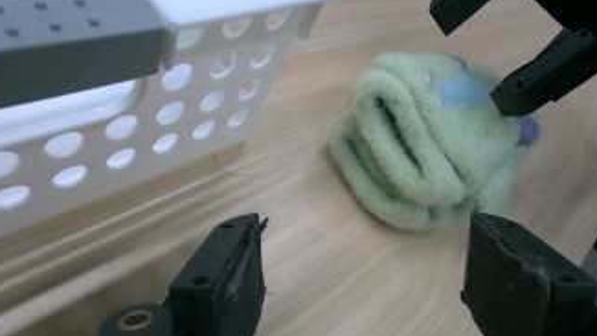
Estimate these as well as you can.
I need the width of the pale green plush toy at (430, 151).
85 mm
